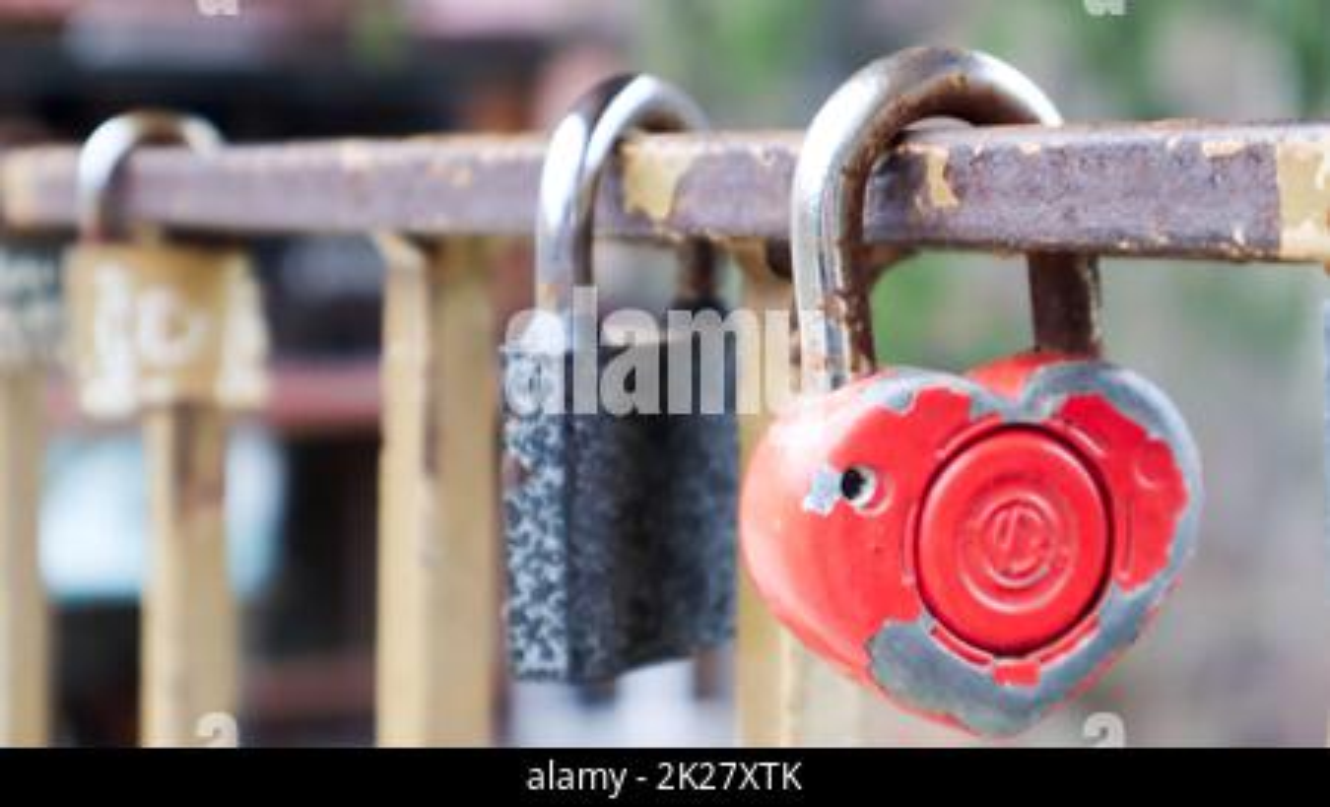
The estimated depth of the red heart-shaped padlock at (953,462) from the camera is 393 mm.
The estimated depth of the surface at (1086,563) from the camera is 402 mm.
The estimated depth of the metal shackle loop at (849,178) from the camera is 413 mm.
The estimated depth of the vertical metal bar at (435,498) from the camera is 586 mm.
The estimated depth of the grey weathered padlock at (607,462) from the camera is 453 mm.
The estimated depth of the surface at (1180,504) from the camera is 407 mm.
